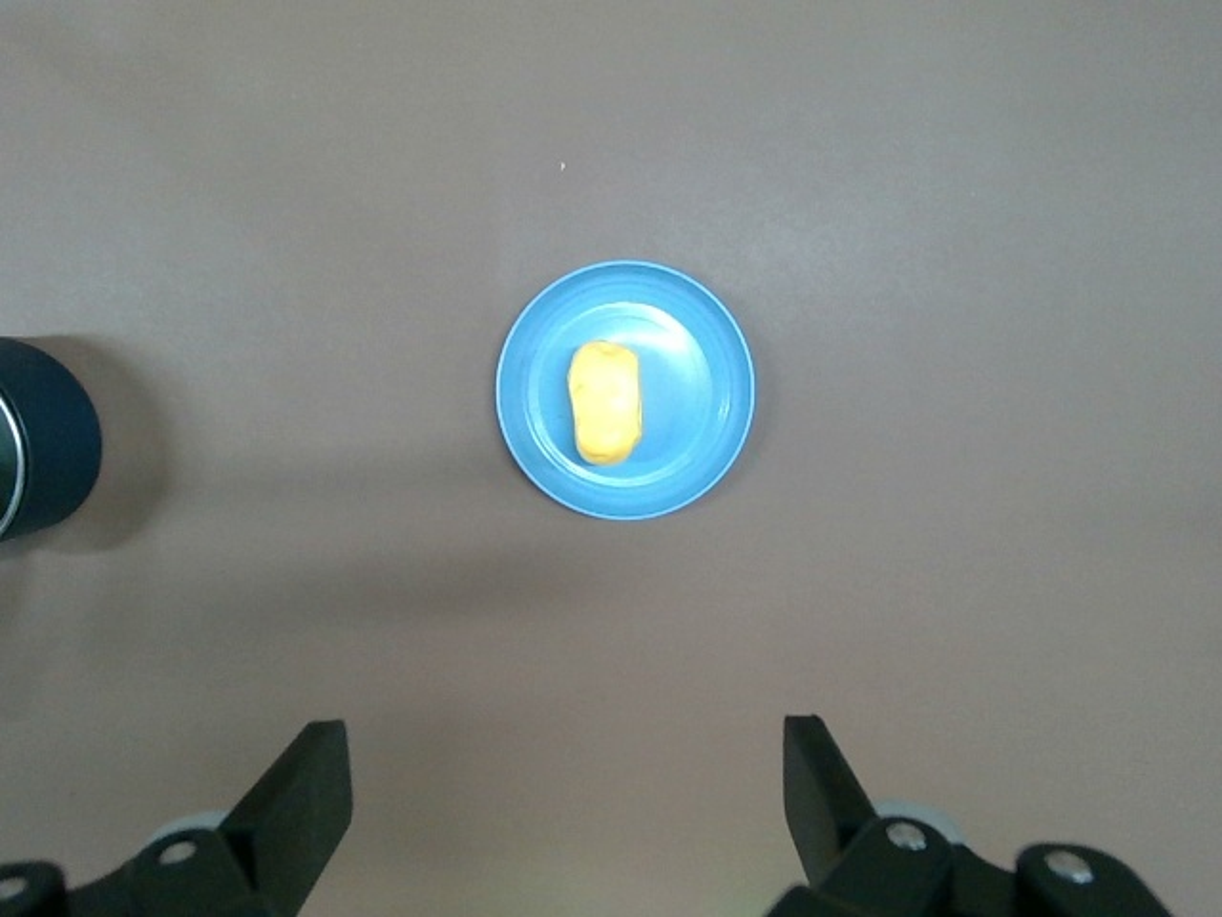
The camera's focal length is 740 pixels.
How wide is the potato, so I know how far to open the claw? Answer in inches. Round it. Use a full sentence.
The true width of the potato is 2in.
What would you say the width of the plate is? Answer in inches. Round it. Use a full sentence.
The estimated width of the plate is 8in.
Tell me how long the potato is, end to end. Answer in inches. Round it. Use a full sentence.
Judging from the image, the potato is about 4in long.
